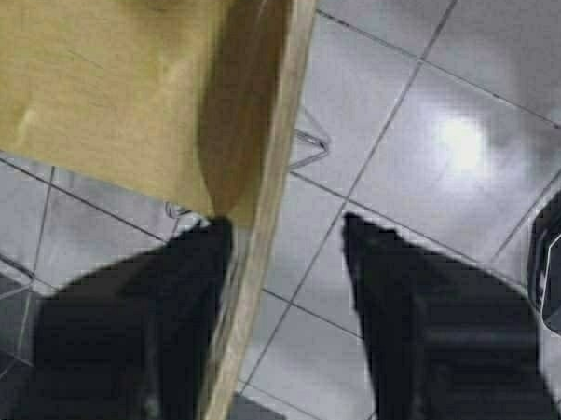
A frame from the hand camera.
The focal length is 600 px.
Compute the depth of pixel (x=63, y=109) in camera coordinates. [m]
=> 0.67 m
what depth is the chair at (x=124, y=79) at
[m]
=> 0.66 m
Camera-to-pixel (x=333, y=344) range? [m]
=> 1.30 m
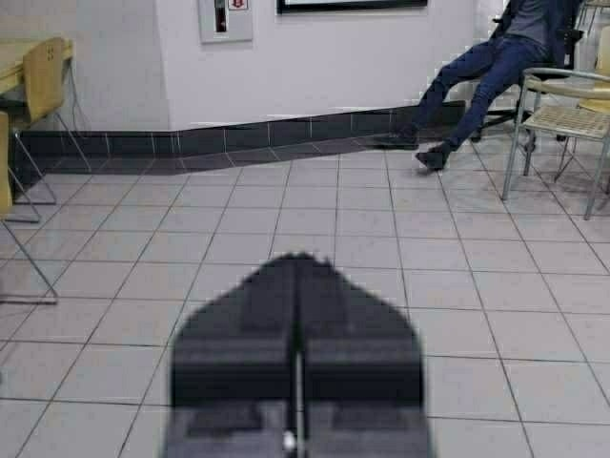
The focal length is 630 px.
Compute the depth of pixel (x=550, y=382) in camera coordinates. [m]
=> 1.89 m
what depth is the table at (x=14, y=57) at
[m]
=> 2.85 m
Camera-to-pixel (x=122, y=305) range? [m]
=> 2.29 m
